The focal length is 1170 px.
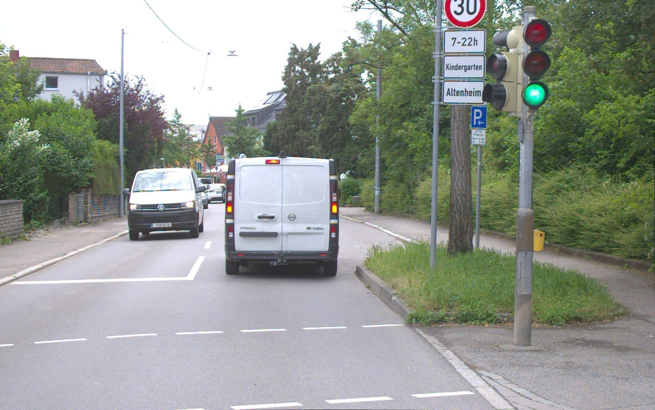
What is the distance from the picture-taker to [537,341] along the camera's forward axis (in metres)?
10.8

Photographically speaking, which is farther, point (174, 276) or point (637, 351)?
point (174, 276)

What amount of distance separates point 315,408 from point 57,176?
32588mm

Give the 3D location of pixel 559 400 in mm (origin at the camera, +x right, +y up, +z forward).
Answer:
(1729, -1461, 8613)

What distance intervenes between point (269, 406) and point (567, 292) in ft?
21.0

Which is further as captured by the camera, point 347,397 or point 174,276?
point 174,276

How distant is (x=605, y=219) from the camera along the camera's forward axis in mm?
21813

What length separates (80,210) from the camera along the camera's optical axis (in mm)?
38618

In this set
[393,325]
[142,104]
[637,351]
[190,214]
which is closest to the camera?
[637,351]

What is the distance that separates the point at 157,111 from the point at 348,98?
71.4ft

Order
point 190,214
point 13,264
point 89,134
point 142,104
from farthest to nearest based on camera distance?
point 142,104 > point 89,134 > point 190,214 > point 13,264

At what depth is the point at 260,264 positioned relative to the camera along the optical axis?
18351 millimetres

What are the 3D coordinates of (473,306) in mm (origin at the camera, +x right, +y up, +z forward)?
(1657, -1181, 13095)

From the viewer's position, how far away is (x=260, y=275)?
64.0ft

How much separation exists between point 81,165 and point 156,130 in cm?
1807

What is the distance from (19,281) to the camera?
60.8 feet

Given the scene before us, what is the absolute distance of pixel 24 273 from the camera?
1992cm

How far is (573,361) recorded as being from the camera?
10.5 meters

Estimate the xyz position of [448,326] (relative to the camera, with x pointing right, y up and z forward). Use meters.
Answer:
(1.35, -1.37, 12.79)

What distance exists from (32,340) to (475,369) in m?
4.47

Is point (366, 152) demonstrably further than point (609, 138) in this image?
Yes

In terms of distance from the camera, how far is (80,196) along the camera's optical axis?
38.7 meters

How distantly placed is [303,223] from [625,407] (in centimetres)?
1012
